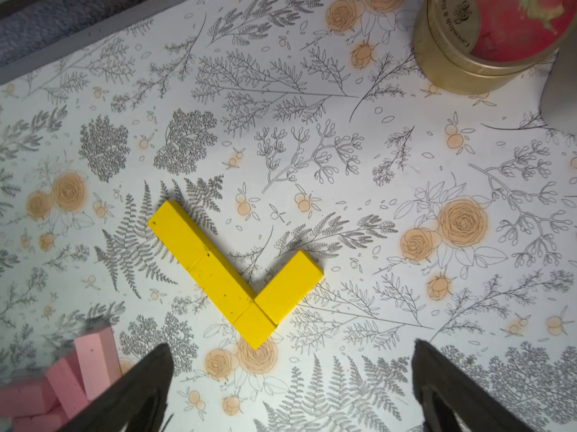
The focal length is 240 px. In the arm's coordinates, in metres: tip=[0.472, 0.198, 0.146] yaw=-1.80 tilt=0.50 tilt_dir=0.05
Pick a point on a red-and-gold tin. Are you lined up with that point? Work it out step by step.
Red-and-gold tin: at (484, 45)
Going straight down, the gripper lands at: (311, 282)
Error right in the picture ≈ 0.122 m
Error up in the picture ≈ 0.166 m
Picture right, in the arm's axes = (cos(yaw), sin(yaw)) = (cos(-1.80), sin(-1.80)) = (-0.227, -0.974)
Picture up, in the arm's axes = (-sin(yaw), cos(yaw)) = (0.974, -0.227)
Move = error right * picture right + error up * picture up = 0.122 * (-0.227, -0.974) + 0.166 * (0.974, -0.227) = (0.134, -0.157) m
Goal = tip + move = (0.472, 0.198) + (0.134, -0.157) = (0.606, 0.041) m
Distance to move = sqrt(0.134^2 + (-0.157)^2) = 0.206 m
Lined up (within 0.02 m)? 0.206 >= 0.02, so no
